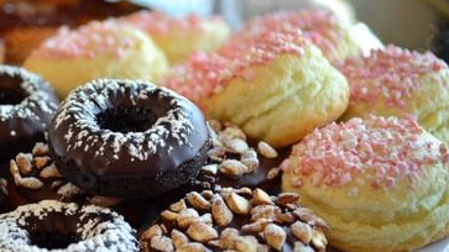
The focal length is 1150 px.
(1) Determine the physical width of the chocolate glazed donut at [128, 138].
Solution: 0.076m
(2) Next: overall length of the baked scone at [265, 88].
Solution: 0.096m
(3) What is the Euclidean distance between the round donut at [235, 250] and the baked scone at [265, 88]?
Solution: 0.118m
